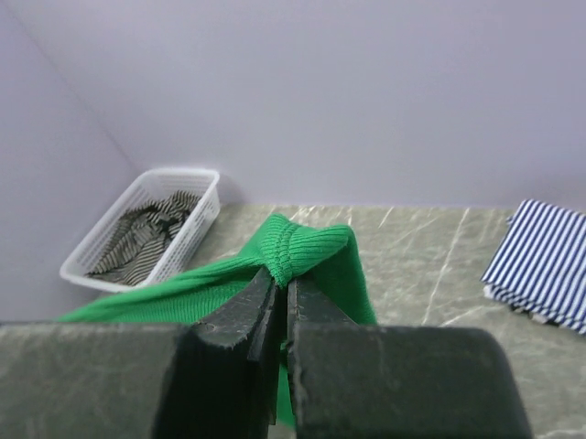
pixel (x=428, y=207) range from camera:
75.0 cm.
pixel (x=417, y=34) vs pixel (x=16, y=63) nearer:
Pixel (x=417, y=34).
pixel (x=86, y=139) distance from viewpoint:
85.3 cm.
